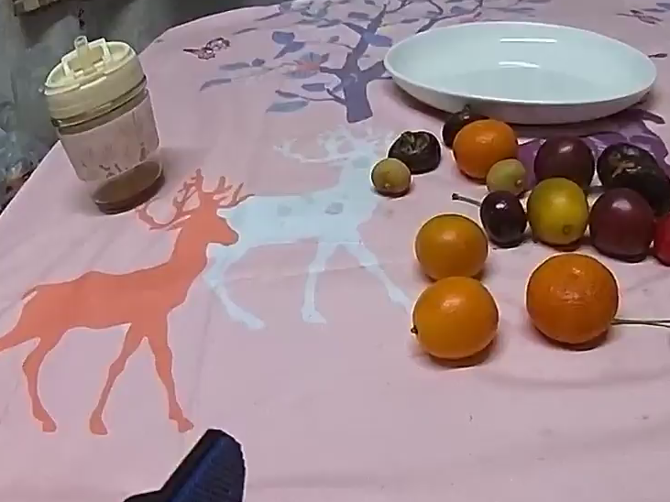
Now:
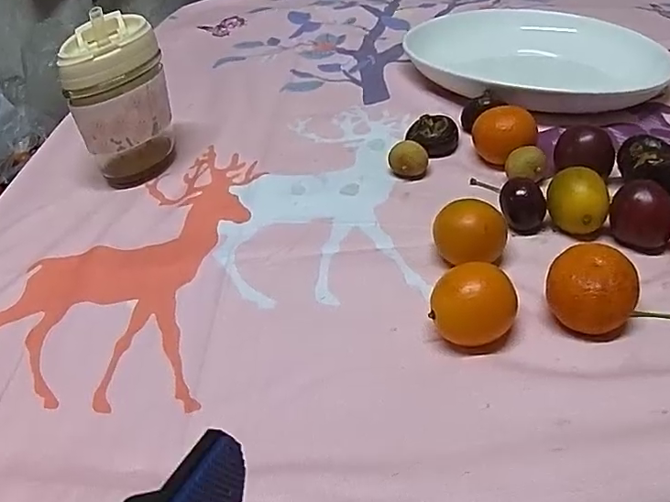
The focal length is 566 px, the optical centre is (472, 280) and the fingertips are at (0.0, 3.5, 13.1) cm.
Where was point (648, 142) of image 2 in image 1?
[626, 150]
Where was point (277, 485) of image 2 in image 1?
[270, 501]
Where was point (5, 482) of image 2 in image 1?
out of view
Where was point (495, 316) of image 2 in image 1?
[476, 329]
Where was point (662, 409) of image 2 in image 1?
[644, 415]
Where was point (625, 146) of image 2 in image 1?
[605, 154]
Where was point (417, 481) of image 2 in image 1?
[405, 493]
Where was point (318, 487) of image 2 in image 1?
out of view
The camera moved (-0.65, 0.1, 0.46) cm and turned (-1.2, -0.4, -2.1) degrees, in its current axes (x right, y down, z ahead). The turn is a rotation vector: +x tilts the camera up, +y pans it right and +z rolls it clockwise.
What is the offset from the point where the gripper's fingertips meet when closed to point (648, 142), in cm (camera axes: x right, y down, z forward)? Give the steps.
In image 1: (626, 150)
Lens distortion: too large to triangulate
Depth by eye ≈ 34.0 cm
Right of the camera ≈ 11.2 cm
Down from the camera ≈ -8.8 cm
Offset = (right, down, depth) - fingertips = (11.2, -8.8, 34.0) - (0.0, 3.5, 13.1) = (11.2, -12.3, 20.9) cm
Between the fingers? no
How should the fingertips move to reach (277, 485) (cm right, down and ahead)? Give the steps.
In image 1: (270, 501)
Lens distortion: too large to triangulate
Depth by eye ≈ 19.4 cm
Right of the camera ≈ -7.4 cm
Down from the camera ≈ 7.8 cm
Offset = (right, down, depth) - fingertips = (-7.4, 7.8, 19.4) - (0.0, 3.5, 13.1) = (-7.4, 4.3, 6.3) cm
Between the fingers? no
